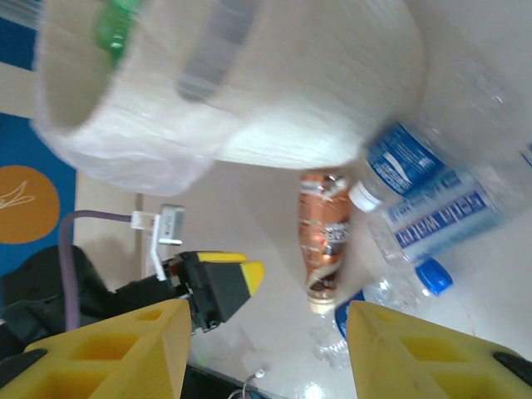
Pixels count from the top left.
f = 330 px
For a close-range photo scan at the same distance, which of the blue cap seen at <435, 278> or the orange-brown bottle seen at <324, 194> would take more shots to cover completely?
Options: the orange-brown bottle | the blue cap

the orange-brown bottle

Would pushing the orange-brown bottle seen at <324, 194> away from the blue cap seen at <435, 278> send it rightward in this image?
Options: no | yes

no

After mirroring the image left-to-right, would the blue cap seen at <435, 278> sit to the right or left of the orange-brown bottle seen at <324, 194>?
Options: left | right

left

